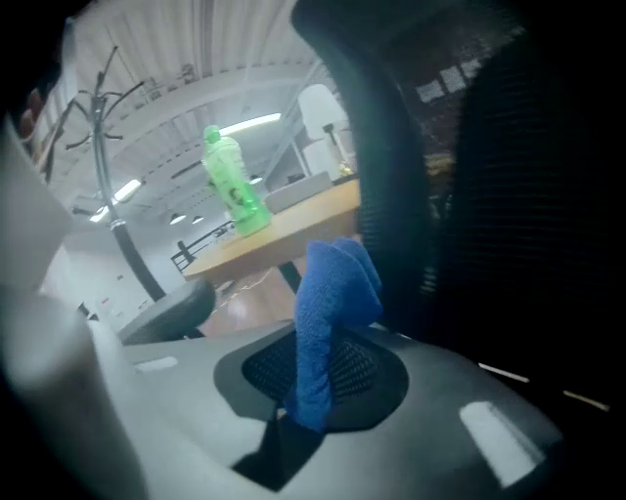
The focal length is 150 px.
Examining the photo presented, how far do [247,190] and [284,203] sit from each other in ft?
0.923

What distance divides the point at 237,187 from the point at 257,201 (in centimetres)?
4.5

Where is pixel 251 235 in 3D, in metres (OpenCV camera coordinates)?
(-0.122, -0.024, 0.271)

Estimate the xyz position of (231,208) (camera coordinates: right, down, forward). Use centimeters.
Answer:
(-14.8, -7.0, 23.6)

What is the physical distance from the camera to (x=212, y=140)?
0.191m

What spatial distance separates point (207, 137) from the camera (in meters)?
0.188

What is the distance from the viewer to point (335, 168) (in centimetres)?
63.9

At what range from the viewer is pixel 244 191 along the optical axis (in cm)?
23.1

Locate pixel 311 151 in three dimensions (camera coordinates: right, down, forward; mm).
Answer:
(-16, -456, 624)

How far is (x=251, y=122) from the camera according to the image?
2074 mm

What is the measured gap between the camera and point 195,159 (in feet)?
9.112

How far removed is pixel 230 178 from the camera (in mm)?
212

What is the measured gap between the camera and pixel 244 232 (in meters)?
0.265

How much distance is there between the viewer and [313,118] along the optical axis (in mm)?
422
